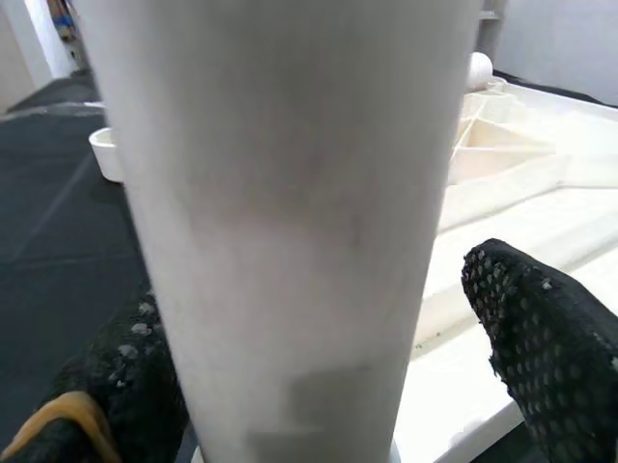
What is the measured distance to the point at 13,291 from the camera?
21.6 centimetres

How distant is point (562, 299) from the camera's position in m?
0.069

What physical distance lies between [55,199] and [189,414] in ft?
0.973

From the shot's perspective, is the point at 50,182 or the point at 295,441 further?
the point at 50,182

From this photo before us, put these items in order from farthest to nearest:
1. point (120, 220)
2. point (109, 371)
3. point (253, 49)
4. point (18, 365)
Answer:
point (120, 220) → point (18, 365) → point (109, 371) → point (253, 49)

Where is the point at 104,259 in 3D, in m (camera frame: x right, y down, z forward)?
(-0.126, 0.021, 0.240)

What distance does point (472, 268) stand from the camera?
3.72 inches

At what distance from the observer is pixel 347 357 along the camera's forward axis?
5.6 centimetres

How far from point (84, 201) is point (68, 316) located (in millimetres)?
129

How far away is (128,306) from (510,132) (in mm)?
343

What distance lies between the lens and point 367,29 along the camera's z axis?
37 mm

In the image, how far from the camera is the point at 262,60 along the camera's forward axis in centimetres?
3.7

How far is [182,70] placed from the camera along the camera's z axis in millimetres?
38

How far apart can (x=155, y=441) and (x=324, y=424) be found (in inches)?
1.10

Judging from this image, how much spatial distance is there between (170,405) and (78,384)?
0.053 ft

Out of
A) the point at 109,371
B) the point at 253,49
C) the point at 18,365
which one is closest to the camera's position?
the point at 253,49

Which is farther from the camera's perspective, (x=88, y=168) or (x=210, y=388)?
(x=88, y=168)

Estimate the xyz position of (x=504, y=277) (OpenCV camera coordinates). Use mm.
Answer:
(40, 11, 82)

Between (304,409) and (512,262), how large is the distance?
52mm

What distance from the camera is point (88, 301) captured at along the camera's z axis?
20.9 cm

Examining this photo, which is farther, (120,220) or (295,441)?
(120,220)

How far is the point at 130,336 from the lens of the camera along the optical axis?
2.48 inches

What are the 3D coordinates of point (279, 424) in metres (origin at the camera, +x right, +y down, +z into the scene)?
(-0.005, 0.031, 0.061)
